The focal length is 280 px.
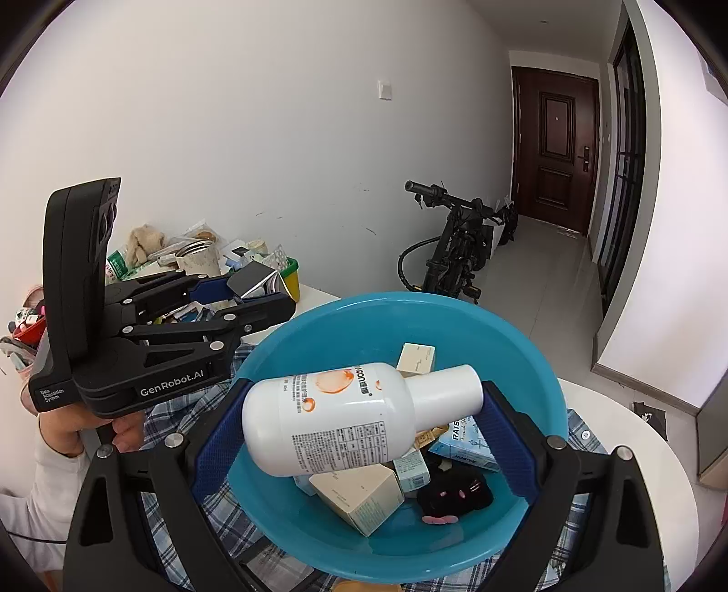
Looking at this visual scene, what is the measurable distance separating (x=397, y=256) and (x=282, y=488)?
4.668 feet

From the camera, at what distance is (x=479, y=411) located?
102mm

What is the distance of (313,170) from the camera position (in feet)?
3.024

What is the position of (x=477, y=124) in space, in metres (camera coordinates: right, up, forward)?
(0.980, 1.526, 1.872)

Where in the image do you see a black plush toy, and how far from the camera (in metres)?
(455,493), 0.195 metres

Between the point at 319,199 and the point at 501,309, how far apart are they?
141.9 cm

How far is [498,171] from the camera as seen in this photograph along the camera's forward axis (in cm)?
261.4

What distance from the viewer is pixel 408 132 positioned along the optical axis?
124.5 centimetres

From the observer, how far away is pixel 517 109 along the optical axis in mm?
2608

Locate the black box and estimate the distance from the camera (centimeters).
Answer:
(250, 283), 17.1 centimeters

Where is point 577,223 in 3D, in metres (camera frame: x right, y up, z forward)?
(2.898, 1.092, 2.843)

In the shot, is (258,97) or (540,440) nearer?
(540,440)

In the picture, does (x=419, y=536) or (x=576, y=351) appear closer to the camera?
(x=419, y=536)

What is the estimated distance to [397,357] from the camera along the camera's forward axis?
396 mm

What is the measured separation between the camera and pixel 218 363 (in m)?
0.115

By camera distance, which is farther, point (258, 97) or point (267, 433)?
point (258, 97)

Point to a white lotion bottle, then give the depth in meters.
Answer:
[345,417], 0.087 meters

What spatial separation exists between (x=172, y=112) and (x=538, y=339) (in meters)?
2.021

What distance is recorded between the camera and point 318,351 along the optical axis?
369 mm

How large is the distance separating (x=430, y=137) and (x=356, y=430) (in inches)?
67.90
